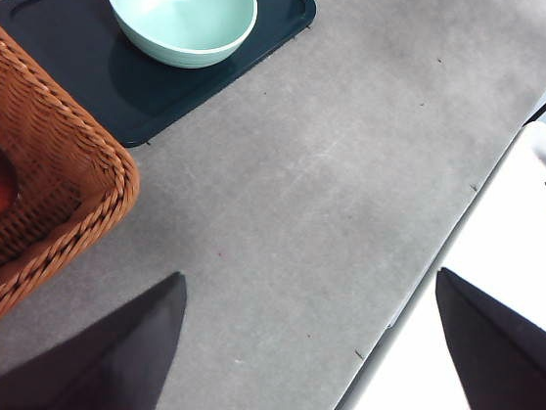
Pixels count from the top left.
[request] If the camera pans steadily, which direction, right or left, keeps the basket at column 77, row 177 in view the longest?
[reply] left
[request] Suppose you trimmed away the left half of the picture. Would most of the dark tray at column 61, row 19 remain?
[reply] no
